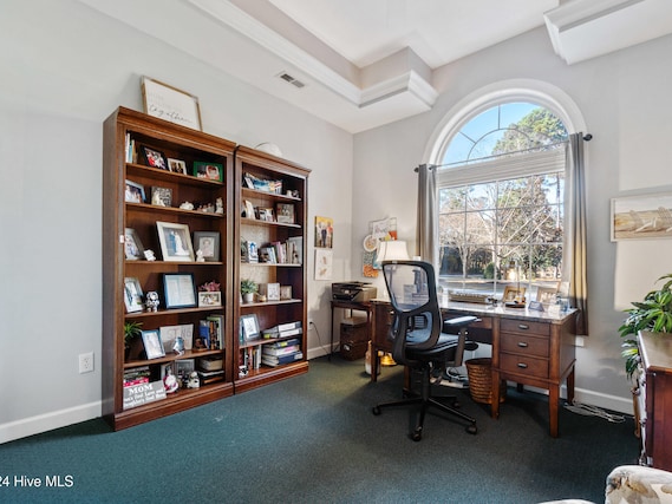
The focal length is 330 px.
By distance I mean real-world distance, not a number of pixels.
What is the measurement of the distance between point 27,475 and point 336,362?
8.07ft

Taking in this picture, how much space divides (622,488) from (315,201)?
135 inches

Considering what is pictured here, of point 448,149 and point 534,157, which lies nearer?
point 534,157

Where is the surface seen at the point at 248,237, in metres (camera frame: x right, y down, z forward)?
(-0.84, -0.14, 3.24)

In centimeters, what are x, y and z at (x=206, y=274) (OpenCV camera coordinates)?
(-111, 19, 289)

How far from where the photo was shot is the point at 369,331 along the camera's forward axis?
3.78 metres

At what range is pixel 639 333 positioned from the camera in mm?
1816

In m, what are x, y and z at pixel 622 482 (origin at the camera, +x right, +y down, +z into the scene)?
(0.72, 0.58, 0.82)

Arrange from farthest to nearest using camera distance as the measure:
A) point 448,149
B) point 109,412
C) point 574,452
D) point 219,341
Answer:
point 448,149 > point 219,341 > point 109,412 > point 574,452

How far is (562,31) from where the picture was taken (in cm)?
237

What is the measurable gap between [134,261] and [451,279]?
9.36 ft

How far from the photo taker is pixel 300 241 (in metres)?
3.38

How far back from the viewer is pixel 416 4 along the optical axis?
8.97 ft

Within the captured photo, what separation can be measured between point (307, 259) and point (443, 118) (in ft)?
6.76

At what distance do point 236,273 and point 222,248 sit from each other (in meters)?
0.23

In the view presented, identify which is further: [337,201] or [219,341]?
[337,201]

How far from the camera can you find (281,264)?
10.6ft

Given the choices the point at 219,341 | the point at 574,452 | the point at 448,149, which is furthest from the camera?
the point at 448,149

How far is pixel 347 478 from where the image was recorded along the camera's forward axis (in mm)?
1688

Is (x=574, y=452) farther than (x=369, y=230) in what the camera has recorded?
No

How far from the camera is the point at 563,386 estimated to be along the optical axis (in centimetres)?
268

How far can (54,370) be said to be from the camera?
7.21 ft

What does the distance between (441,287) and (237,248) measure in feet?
6.91
